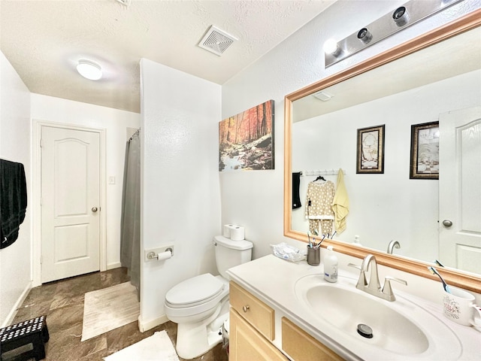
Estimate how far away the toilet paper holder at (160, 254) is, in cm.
167.9
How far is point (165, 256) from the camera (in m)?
1.684
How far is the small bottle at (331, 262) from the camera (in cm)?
97.5
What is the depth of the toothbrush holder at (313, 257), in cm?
115.1
